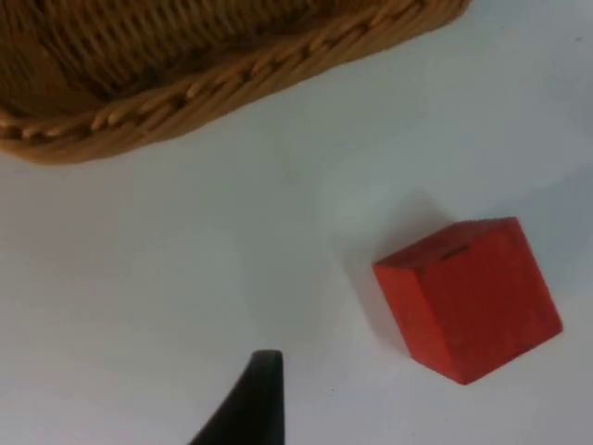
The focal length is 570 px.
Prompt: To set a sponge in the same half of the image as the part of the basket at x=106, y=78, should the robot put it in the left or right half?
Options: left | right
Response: left

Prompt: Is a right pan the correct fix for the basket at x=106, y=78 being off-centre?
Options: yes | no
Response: no

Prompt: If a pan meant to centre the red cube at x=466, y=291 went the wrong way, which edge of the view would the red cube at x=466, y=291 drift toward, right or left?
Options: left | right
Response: right

